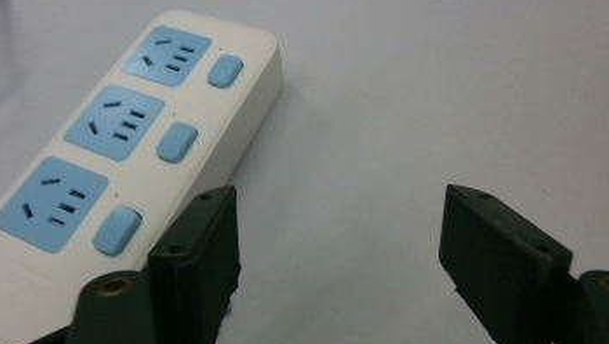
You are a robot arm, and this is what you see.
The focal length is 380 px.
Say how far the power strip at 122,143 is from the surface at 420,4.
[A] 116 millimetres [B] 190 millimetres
[B]
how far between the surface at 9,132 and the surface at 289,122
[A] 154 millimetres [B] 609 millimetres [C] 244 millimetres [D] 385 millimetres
[A]
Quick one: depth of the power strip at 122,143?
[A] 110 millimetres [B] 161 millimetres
[B]
